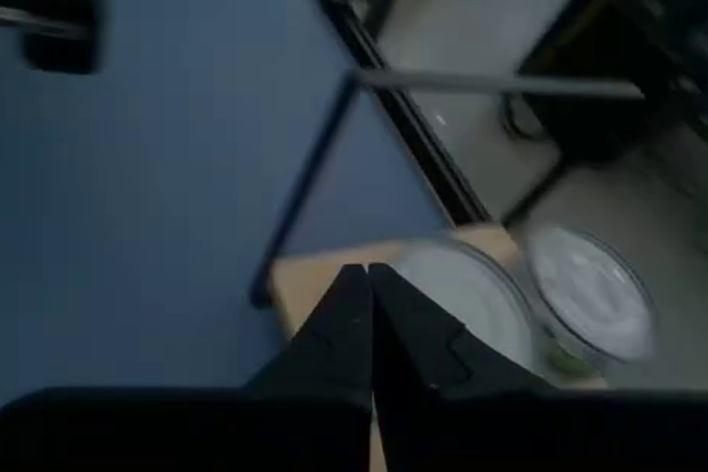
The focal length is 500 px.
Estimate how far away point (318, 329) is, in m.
0.073
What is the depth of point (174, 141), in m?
0.382
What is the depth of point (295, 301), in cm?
27.8
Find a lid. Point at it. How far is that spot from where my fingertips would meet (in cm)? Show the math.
Where the fingertips would meet: pixel (362, 286), depth ~ 10.9 cm
Lid: pixel (449, 271), depth ~ 24.5 cm
Forward = object depth - fingertip depth = 24.5 - 10.9 = 13.6 cm
Right of the fingertips ~ 5.6 cm
Down from the fingertips ~ 1.5 cm
Straight-line distance = sqrt(forward**2 + right**2 + down**2) = sqrt(13.6**2 + 5.6**2 + 1.5**2) = 14.8 cm
